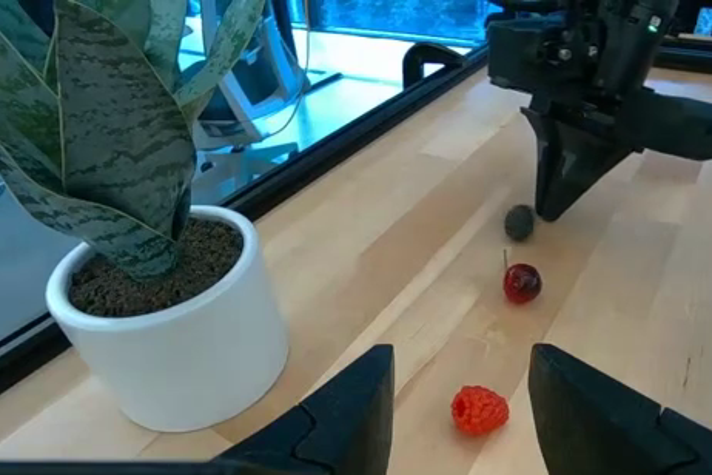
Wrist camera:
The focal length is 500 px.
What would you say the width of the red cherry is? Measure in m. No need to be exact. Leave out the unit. 0.02
